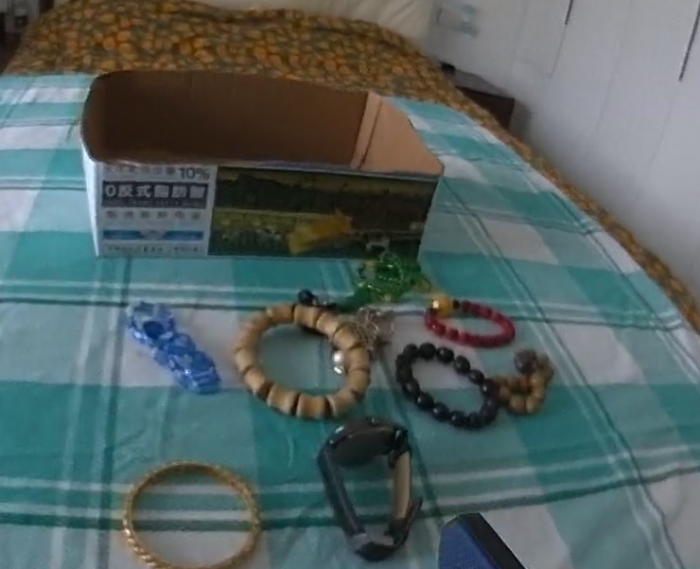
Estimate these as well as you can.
[INFO] spatial distance pixel 676,453 to the open cardboard box at 259,179: 38 cm.
[INFO] Distance (pixel 378,46, pixel 410,56): 15 cm.
[INFO] nearest pick (pixel 421,349, pixel 236,36): Pixel 421,349.
[INFO] sensor-to-pixel 210,186 distance: 41 cm.
[INFO] the open cardboard box at 259,179 camera range: 42 cm.
[INFO] closer to viewer pixel 410,56 vs pixel 208,428: Pixel 208,428.
[INFO] distance between pixel 421,349 and pixel 208,428: 16 cm.
